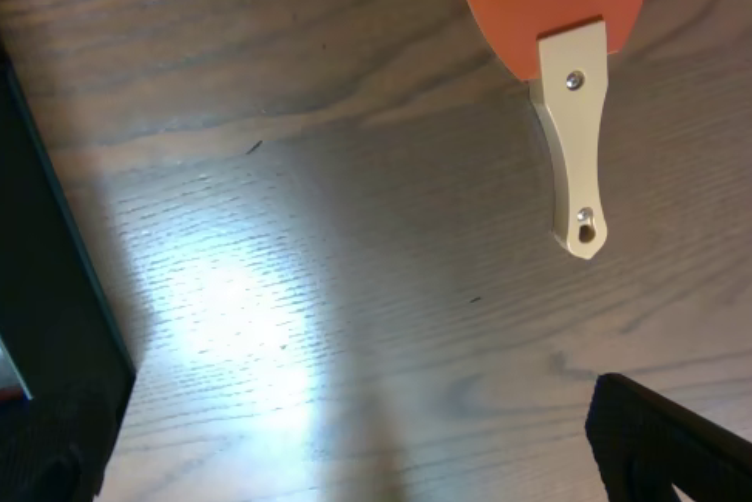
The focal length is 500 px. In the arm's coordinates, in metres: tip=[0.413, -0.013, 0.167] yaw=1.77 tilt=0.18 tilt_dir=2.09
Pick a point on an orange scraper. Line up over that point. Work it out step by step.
Orange scraper: pixel (555, 2)
Where the gripper would land: (290, 173)
Gap right in the picture ≈ 0.123 m
Gap up in the picture ≈ 0.082 m
Picture right, in the arm's axes = (cos(yaw), sin(yaw)) = (cos(1.77), sin(1.77)) = (-0.198, 0.980)
Picture up, in the arm's axes = (-sin(yaw), cos(yaw)) = (-0.980, -0.198)
Move = gap right · picture right + gap up · picture up = 0.123 · (-0.198, 0.980) + 0.082 · (-0.980, -0.198) = (-0.105, 0.104) m
Target = tip + move = (0.413, -0.013) + (-0.105, 0.104) = (0.308, 0.091) m
Length of the move = √((-0.105)² + 0.104²) = 0.148 m
Lined up before moving (within 0.02 m)? 0.148 ≥ 0.02, so no
